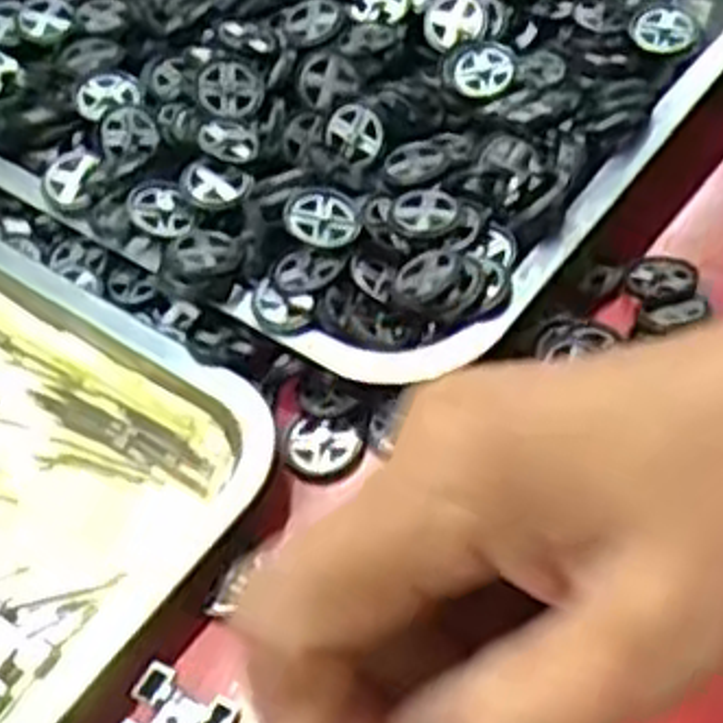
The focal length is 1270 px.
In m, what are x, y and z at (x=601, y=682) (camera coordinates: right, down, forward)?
(0.042, 0.056, 0.224)

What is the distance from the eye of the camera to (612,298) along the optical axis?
46.9cm

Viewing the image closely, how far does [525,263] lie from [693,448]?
22.6 centimetres

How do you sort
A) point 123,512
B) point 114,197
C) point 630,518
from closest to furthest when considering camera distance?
1. point 630,518
2. point 123,512
3. point 114,197

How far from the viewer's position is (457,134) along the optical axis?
50.1 cm

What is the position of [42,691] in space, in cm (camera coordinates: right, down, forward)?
(-9.9, 10.3, 40.5)

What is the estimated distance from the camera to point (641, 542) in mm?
223

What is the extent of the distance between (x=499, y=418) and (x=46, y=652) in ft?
0.756

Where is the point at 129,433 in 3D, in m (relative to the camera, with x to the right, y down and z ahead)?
(-0.083, 0.026, 0.459)

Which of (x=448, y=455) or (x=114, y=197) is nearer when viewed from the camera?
(x=448, y=455)

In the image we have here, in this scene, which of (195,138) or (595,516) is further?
(195,138)

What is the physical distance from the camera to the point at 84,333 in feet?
1.570

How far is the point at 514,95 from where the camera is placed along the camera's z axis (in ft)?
1.670

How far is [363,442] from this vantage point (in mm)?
446

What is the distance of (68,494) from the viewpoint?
1.477ft

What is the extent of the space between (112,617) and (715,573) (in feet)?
0.805

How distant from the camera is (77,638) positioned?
413mm

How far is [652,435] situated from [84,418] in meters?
0.283

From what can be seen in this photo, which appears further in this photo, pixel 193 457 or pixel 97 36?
pixel 97 36

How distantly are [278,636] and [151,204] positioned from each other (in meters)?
0.279

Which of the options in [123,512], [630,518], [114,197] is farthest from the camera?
[114,197]

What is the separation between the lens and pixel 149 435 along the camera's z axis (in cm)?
45.7

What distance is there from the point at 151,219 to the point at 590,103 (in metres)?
0.172
